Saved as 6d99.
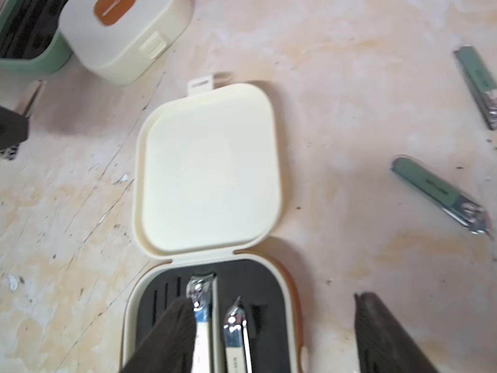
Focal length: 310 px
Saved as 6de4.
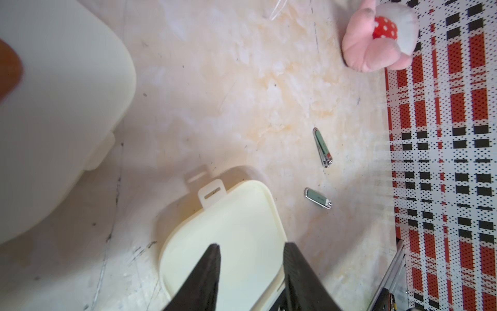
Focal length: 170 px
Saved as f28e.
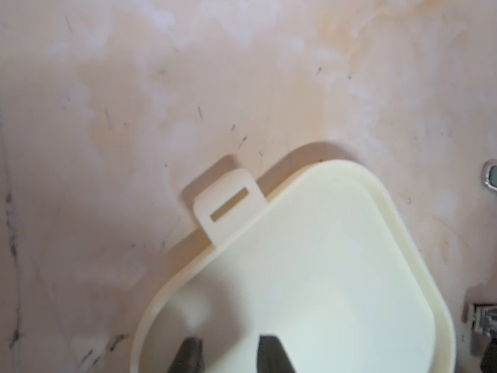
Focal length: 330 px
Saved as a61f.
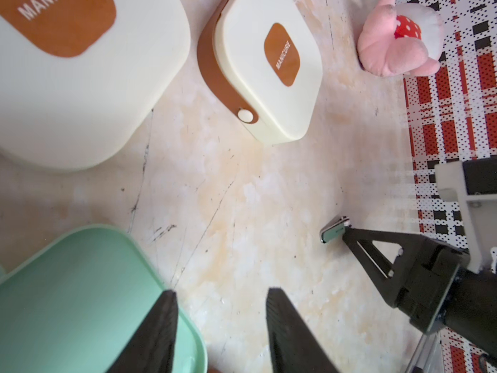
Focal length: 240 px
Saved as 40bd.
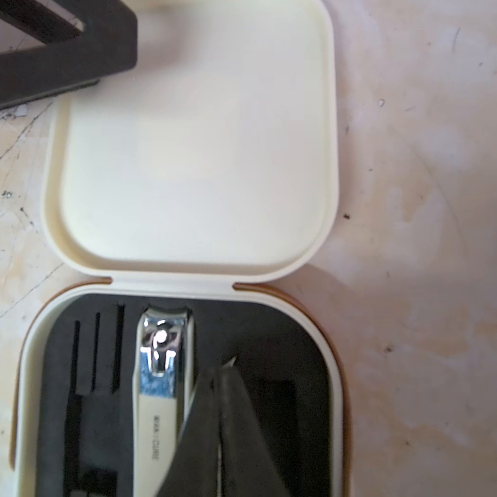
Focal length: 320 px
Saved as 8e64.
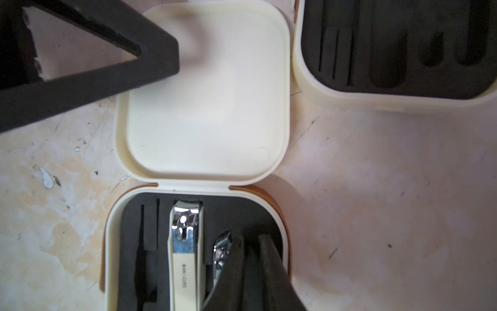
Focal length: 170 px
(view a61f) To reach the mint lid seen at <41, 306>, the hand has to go left.
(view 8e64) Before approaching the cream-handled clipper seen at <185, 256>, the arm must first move 1.4 inches left and 0.2 inches down.
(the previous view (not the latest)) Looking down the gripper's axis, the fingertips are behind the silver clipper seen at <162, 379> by 0.3 inches.
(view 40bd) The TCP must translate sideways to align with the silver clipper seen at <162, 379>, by 0.7 inches left.
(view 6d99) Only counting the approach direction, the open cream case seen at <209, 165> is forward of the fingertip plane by 5.6 inches.
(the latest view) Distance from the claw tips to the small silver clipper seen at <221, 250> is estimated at 0.6 inches.
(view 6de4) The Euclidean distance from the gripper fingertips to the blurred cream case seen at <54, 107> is 4.3 inches.
